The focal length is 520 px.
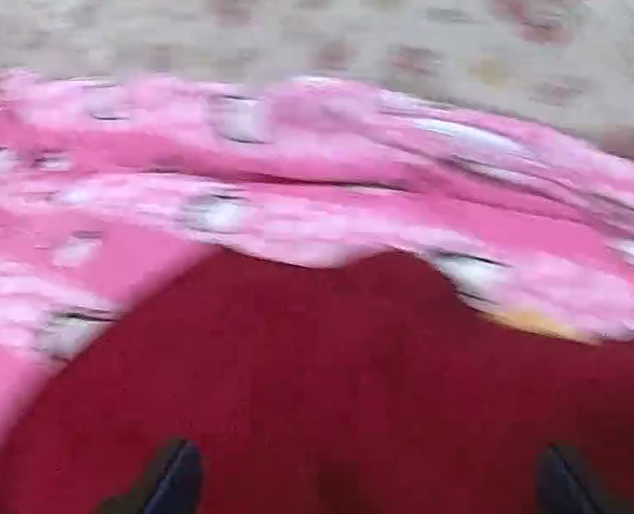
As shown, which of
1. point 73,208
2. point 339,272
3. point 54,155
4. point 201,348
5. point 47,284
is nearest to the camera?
point 201,348

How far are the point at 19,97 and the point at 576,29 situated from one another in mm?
604

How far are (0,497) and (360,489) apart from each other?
0.504 ft

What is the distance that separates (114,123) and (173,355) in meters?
0.33

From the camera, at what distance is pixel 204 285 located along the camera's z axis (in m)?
0.26

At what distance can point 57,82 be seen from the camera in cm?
52.8

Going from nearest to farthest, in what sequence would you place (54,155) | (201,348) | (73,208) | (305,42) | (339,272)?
(201,348)
(339,272)
(305,42)
(73,208)
(54,155)

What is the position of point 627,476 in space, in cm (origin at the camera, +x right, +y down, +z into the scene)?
(10.6, 7.4, 14.3)

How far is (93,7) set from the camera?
0.54 m

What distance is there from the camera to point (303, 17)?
1.257 ft

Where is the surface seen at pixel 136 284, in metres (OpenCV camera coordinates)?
(-0.113, 0.016, 0.310)

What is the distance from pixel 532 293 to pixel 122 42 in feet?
1.57

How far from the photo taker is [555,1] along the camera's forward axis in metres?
0.29

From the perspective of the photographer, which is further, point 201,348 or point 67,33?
point 67,33

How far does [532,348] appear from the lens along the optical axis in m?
0.20

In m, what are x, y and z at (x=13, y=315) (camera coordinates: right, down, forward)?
(-0.204, 0.034, 0.302)

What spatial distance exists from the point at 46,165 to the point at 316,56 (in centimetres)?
33.7

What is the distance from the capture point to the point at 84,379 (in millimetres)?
224

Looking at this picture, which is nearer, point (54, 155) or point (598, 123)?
point (598, 123)

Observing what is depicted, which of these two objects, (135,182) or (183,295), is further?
(135,182)

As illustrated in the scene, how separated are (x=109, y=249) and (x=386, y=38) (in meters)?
0.24

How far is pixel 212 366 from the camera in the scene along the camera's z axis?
0.22 metres

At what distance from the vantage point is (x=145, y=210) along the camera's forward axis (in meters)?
0.39
